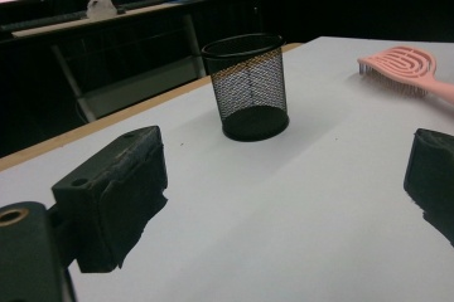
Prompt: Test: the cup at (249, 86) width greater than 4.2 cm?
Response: yep

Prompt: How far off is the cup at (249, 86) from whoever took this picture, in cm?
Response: 27.7

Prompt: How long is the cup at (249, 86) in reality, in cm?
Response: 12.6

